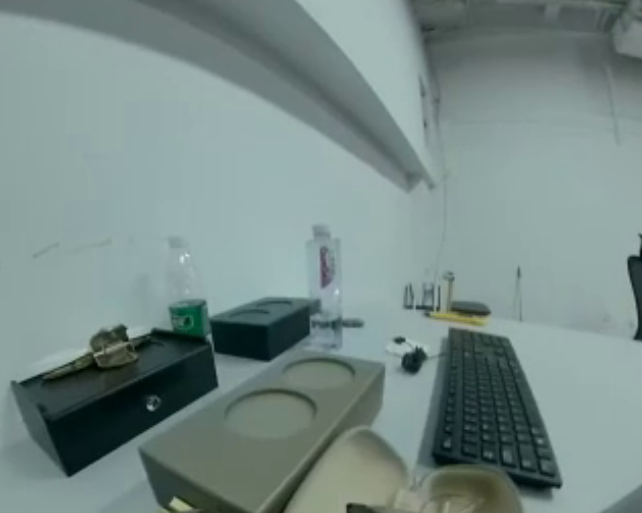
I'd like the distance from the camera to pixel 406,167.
approx. 232.0 cm
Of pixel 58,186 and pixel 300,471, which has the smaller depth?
pixel 300,471
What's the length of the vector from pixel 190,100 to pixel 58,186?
approx. 31.5 cm
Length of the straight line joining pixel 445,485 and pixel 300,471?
approx. 12.1 cm
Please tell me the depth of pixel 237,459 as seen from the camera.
approx. 16.5 cm
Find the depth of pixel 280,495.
approx. 13.8 cm
